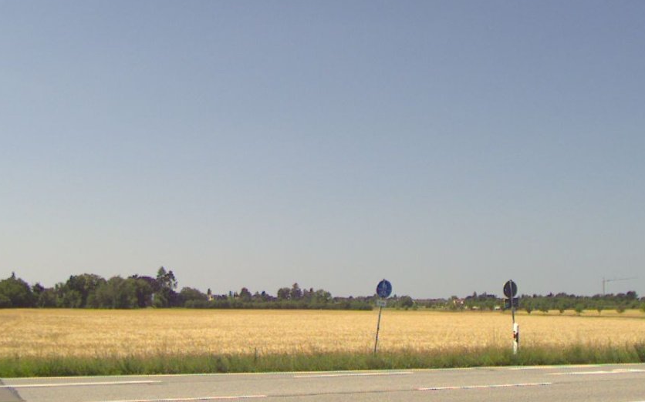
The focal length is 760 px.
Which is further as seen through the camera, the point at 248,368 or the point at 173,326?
the point at 173,326

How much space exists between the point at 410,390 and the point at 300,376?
11.1 feet

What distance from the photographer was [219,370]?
16366mm

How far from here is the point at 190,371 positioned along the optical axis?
15.9 meters

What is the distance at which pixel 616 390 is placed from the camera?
11.7 m

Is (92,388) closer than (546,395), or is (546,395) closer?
(546,395)

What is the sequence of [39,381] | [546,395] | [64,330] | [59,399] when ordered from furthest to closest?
[64,330], [39,381], [546,395], [59,399]

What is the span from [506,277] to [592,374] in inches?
507

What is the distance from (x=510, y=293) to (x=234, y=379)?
16.3 metres

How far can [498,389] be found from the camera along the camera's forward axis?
12.0 meters

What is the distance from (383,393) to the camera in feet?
37.2

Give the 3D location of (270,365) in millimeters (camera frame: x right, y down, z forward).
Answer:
(-1247, 3740, 17683)

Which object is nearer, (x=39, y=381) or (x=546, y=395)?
(x=546, y=395)

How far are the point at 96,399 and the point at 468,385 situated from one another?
6.18m

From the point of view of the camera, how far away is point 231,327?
4967cm

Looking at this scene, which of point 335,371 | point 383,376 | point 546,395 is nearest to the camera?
point 546,395

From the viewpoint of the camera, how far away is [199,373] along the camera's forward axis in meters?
15.2

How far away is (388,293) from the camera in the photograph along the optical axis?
83.9 feet

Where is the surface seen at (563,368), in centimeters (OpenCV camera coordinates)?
(535, 359, 1700)

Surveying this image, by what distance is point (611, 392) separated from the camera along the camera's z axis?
11449mm

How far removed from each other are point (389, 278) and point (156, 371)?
1136cm

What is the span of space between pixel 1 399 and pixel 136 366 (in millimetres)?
6455

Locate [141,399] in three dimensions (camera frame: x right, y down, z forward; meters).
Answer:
(-2.52, 2.65, 10.24)
